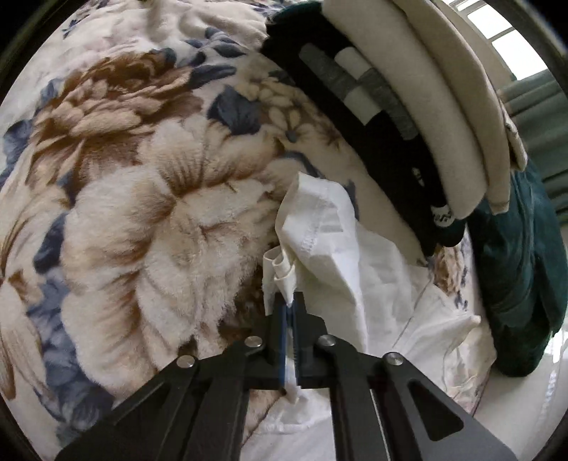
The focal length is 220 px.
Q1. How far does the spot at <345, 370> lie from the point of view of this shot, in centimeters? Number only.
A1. 6.3

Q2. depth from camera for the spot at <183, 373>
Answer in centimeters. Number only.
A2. 6.2

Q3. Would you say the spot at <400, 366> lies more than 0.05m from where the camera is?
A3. yes

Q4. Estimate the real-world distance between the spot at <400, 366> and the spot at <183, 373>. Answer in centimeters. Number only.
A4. 7.9

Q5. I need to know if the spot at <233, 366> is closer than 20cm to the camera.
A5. yes

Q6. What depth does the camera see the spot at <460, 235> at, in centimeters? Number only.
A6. 22.5

